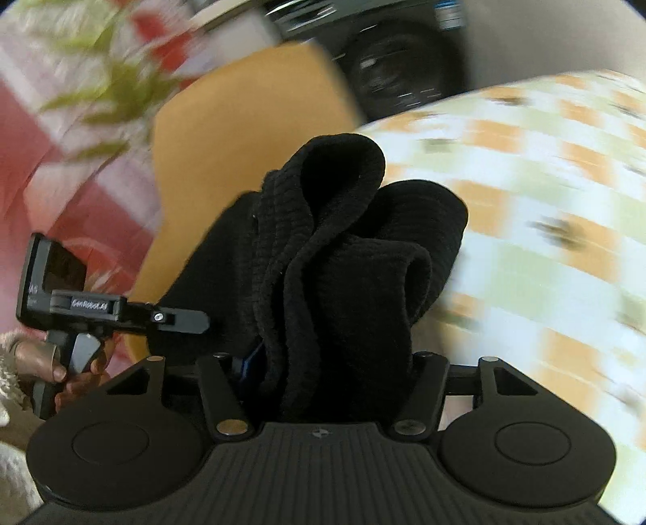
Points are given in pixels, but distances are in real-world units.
distance between the spot at (435, 164) and the spot at (268, 124): 12.7 in
range offset the spot at (268, 124) behind the spot at (460, 342): 11.3 in
farthest of the spot at (305, 115) and the spot at (435, 164): The spot at (305, 115)
the spot at (452, 122) depth: 11.5 in
